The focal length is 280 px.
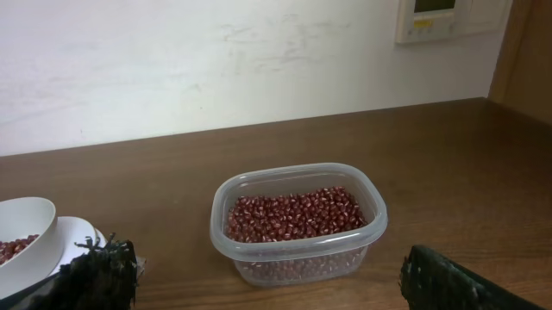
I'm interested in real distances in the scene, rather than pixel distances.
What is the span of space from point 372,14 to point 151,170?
509mm

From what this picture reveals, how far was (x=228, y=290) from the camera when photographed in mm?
275

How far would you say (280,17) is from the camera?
0.530 m

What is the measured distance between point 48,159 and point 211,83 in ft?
1.208

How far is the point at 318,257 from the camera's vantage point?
0.246 m

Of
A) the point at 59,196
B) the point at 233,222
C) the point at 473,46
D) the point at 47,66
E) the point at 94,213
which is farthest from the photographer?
the point at 473,46

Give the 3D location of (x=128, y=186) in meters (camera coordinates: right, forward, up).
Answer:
(-0.237, 0.457, -0.052)

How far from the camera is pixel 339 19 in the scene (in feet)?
1.769

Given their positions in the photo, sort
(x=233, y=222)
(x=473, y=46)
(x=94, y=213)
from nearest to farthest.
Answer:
(x=233, y=222) → (x=94, y=213) → (x=473, y=46)

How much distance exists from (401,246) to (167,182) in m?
0.352

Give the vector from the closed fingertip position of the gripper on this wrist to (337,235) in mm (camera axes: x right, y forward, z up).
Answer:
(52, 132, -31)

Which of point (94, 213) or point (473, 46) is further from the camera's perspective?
point (473, 46)

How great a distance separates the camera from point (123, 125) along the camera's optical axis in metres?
0.601

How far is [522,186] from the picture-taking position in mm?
370

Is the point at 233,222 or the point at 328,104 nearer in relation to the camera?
the point at 233,222

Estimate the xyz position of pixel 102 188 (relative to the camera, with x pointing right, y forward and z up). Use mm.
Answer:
(-283, 459, -55)

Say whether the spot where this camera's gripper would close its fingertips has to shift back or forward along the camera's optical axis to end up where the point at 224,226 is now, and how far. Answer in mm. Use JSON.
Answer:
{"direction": "forward", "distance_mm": 175}

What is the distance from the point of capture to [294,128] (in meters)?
0.587

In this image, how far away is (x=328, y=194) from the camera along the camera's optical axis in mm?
317

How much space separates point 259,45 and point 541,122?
0.555m

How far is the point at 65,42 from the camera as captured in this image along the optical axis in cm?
51.6

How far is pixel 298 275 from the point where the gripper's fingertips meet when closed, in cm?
18.4

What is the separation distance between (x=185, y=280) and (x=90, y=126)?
1.542ft

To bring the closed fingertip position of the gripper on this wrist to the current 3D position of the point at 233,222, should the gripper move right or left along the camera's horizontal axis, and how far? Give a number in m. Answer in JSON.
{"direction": "left", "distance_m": 0.041}

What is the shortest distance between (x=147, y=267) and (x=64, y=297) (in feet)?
0.914

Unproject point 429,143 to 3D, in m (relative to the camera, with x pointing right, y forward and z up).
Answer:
(0.273, 0.489, 0.020)

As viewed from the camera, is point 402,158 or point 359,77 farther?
point 359,77
